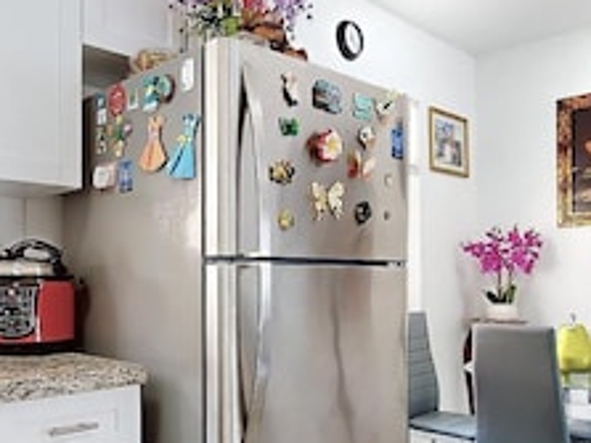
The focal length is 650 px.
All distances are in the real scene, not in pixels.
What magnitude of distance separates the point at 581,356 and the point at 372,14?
6.70 ft

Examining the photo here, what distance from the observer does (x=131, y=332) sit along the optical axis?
1682 mm

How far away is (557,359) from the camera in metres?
2.47

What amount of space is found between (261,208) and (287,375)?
0.42 meters

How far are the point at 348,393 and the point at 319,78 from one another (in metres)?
0.84

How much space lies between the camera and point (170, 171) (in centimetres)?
159

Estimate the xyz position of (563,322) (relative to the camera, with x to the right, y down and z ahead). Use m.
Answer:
(1.54, 0.62, 4.08)

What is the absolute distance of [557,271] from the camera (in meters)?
4.10

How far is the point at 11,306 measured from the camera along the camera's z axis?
1.63 meters

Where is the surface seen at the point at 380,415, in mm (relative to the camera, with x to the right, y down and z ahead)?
(226, 558, 1860)

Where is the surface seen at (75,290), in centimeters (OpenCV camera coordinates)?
(-66, 21, 183)

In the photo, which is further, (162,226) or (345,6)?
(345,6)

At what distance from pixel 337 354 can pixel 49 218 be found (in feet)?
3.35

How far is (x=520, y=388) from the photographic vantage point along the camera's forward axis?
8.03 ft

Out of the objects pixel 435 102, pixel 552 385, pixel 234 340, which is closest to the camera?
pixel 234 340

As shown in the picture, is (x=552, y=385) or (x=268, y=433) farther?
(x=552, y=385)

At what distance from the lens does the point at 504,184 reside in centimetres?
433

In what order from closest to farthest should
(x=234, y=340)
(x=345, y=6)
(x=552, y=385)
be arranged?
(x=234, y=340)
(x=552, y=385)
(x=345, y=6)

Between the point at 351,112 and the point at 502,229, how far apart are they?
108 inches

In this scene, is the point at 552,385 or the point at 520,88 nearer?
the point at 552,385

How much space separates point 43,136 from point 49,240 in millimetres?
407

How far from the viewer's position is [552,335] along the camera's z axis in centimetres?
236

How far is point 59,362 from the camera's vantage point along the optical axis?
1586 millimetres
